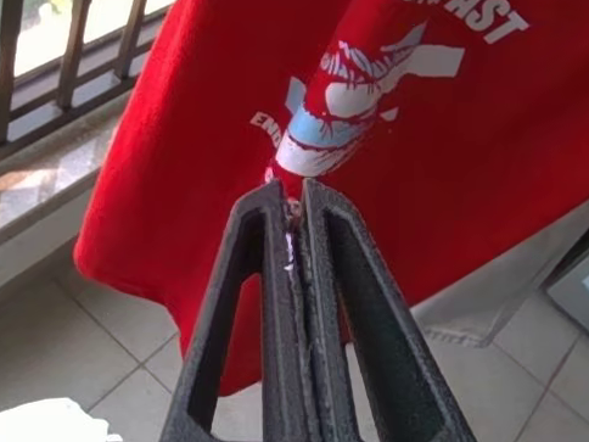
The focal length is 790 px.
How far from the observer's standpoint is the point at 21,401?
118.6cm

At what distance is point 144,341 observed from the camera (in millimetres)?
1347

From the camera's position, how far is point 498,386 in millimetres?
1538

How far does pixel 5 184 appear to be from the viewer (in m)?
1.108

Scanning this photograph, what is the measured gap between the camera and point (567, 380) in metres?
1.623

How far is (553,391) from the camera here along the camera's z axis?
5.217ft
